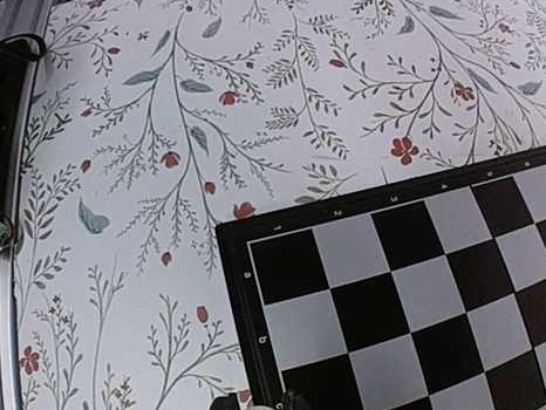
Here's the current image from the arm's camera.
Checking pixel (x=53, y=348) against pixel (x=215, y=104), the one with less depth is pixel (x=53, y=348).
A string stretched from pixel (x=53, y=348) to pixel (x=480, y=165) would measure 10 inches.
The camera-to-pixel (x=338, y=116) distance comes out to 10 inches.
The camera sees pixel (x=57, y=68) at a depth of 11 inches.
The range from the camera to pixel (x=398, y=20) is 11 inches.
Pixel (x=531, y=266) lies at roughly 7 inches from the camera.
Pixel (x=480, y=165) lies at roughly 8 inches from the camera.
